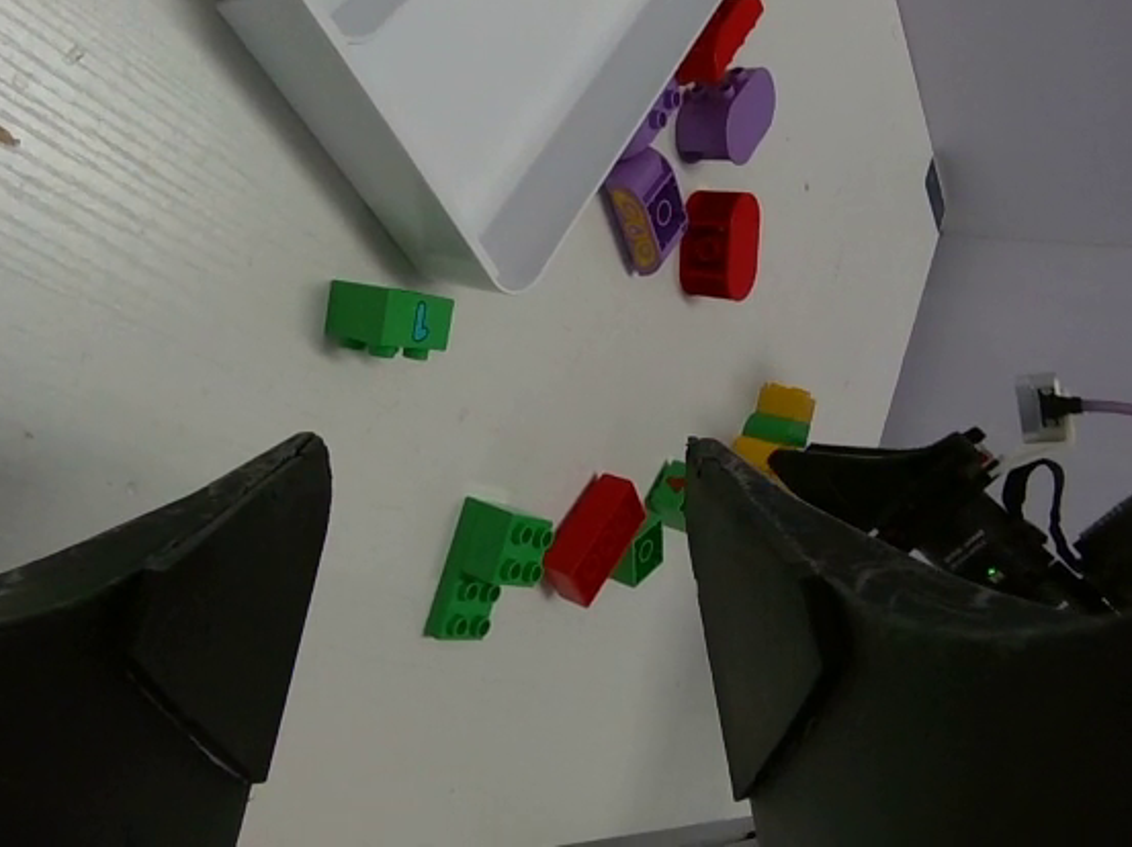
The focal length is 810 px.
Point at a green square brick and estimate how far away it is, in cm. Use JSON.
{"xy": [641, 559], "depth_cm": 45.7}
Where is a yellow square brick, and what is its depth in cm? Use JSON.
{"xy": [782, 402], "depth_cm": 58.9}
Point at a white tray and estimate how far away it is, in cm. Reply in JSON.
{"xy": [473, 27], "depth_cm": 31.5}
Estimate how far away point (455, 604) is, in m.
0.356
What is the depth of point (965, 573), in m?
0.481
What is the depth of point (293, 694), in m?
0.305
